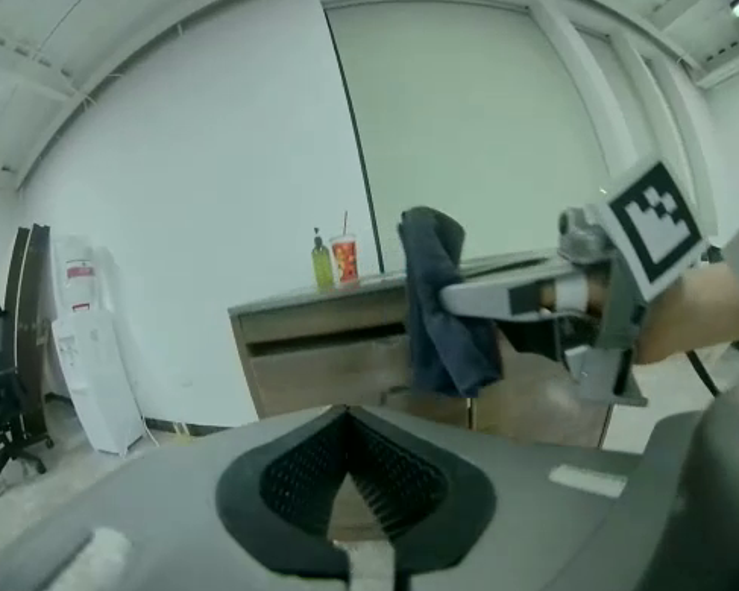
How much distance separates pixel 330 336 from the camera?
0.35m

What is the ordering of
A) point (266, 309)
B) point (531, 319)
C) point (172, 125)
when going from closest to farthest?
point (531, 319)
point (266, 309)
point (172, 125)

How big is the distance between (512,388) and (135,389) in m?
1.81

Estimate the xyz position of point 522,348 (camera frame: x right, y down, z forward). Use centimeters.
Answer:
(14.0, 4.8, 18.9)

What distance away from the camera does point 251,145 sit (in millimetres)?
798

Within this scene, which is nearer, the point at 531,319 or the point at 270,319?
the point at 531,319

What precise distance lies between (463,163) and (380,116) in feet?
1.55

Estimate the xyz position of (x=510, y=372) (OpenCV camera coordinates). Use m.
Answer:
(0.248, 0.133, 0.362)

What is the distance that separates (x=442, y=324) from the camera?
16.9cm

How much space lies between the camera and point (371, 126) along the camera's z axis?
3.238 ft

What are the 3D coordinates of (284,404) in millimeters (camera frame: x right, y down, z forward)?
(-146, 194, 360)

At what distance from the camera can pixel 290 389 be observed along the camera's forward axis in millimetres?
358

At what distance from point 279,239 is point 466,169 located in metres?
0.94

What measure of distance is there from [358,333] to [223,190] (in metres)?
0.92

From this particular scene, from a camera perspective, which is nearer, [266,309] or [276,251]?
[266,309]

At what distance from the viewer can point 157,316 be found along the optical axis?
873mm

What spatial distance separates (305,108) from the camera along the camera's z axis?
78.8 cm

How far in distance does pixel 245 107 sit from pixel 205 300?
0.92m

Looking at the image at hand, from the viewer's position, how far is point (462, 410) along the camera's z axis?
0.37 meters

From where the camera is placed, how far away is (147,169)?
782mm

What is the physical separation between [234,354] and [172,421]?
2.340 feet

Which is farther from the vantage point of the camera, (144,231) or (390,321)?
(144,231)

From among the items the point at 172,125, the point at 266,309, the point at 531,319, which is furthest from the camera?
the point at 172,125
